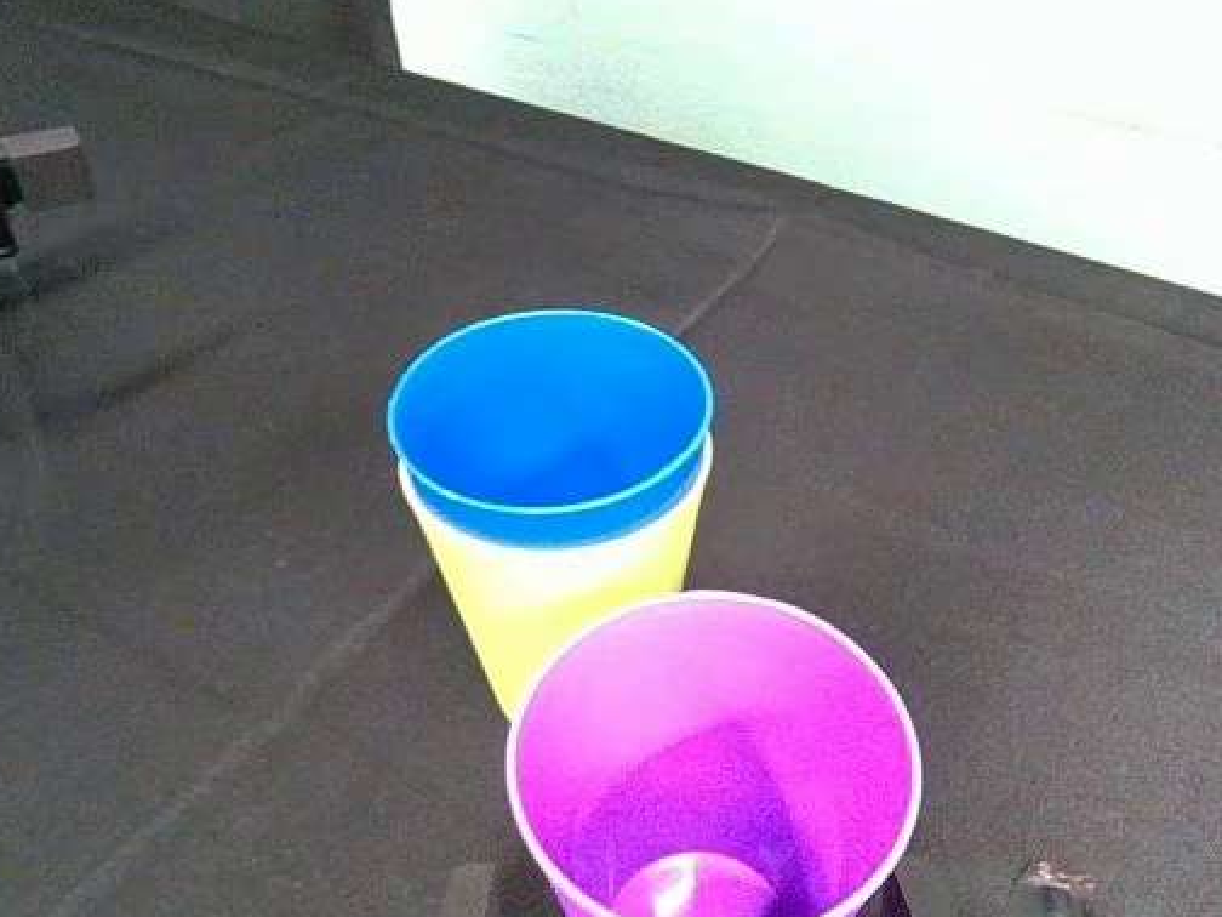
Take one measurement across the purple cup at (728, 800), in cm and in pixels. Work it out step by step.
Physical size ≈ 6.2 cm
Opposite edges: (557, 896), (902, 704)
Size in the image = sqrt((902 - 557)^2 + (896 - 704)^2) = 395 px
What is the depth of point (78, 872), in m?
0.22
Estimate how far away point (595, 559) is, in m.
0.18
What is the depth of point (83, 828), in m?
0.23
